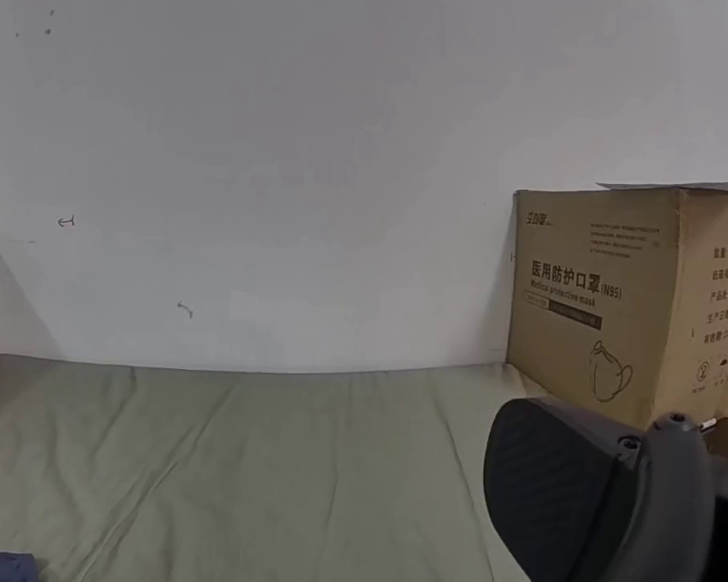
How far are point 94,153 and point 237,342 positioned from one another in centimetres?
63.9

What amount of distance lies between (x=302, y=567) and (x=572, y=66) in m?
1.470

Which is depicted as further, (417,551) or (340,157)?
(340,157)

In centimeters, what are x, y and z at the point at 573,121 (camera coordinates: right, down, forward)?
(68.8, -48.0, 131.0)

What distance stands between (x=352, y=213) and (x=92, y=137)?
2.377 ft

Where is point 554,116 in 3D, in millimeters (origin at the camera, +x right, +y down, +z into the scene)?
(612, -489, 1290)

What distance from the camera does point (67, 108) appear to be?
953 millimetres

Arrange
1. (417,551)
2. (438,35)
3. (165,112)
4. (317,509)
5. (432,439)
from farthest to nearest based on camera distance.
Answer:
1. (438,35)
2. (165,112)
3. (432,439)
4. (317,509)
5. (417,551)

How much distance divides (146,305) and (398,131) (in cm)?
82.2

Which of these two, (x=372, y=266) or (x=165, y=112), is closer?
(x=165, y=112)

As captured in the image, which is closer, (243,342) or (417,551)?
(417,551)

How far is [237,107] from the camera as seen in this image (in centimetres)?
107.0

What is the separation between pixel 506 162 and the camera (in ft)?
4.196

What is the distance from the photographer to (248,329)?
118.9 centimetres

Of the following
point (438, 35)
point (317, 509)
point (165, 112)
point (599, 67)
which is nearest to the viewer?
point (317, 509)

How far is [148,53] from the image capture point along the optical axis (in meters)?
0.980

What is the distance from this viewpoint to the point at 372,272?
48.86 inches

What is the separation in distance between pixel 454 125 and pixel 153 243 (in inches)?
34.75

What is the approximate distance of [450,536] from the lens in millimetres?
613

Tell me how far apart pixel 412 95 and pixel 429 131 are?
4.27 inches

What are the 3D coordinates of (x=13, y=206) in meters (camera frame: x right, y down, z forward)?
(-0.937, -0.196, 0.965)

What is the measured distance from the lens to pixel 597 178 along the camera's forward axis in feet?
4.480

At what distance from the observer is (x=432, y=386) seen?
1.187 metres
